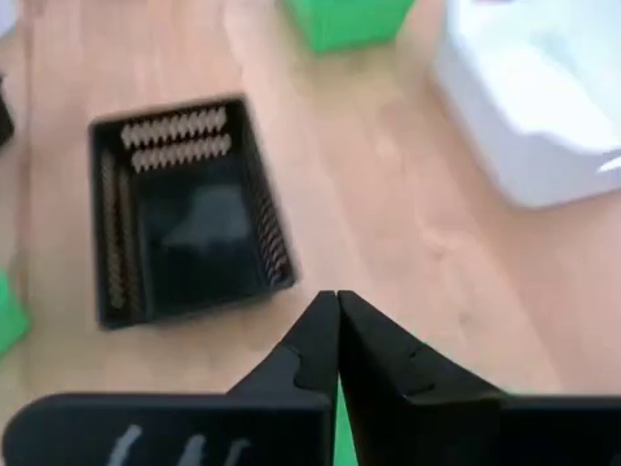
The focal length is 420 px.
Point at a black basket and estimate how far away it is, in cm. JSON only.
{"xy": [193, 254], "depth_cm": 29.0}
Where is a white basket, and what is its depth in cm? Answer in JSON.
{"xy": [572, 78], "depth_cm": 37.3}
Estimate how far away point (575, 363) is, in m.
0.264
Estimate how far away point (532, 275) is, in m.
0.292
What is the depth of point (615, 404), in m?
0.035
